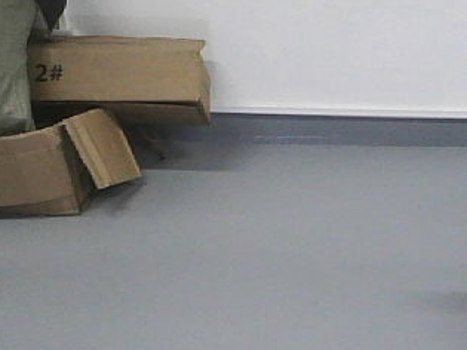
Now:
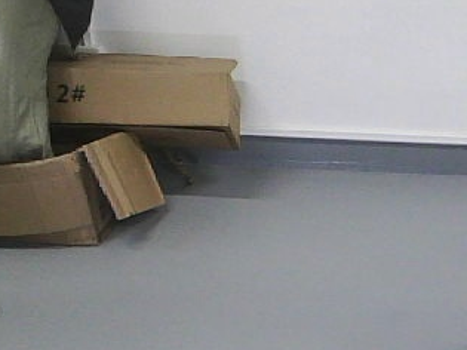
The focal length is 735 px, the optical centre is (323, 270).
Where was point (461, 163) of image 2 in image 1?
[418, 135]
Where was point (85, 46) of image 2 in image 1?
[60, 30]
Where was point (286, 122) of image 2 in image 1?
[253, 99]
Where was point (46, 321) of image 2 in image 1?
[36, 280]
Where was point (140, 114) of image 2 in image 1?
[115, 91]
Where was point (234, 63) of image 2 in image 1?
[203, 42]
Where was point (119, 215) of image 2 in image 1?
[99, 185]
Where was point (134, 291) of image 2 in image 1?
[116, 253]
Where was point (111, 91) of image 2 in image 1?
[88, 70]
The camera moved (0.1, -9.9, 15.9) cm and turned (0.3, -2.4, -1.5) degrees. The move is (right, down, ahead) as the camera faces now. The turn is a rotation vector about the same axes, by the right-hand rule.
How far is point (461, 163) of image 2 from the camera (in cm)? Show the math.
In image 1: (418, 135)
Lens distortion: small
Without the rotation = (418, 135) rotated by (-0.3, 2.4, 1.5) degrees = (453, 141)
Parallax in y = 141 - 163 = -22 px
Pixels from centre = 141 - 270 = -129 px
Depth = (focal length × move down - pixels from centre × move ahead) / parallax = (735 × (-9.9) - (-129) × 15.9) / (-22) = (-7276.5 - (-2051.1)) / (-22) = -5225.4 / (-22) = 237.5 cm
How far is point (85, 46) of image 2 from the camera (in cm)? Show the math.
In image 1: (60, 30)
Lens distortion: small
Without the rotation = (60, 30) rotated by (-0.3, 2.4, 1.5) degrees = (101, 31)
Parallax in x = 101 - 85 = 16 px
Pixels from centre = 101 - 323 = -222 px
Depth = (focal length × move right - pixels from centre × move ahead) / parallax = (735 × 0.1 - (-222) × 15.9) / 16 = (73.5 - (-3529.8)) / 16 = 3603.3 / 16 = 225.2 cm
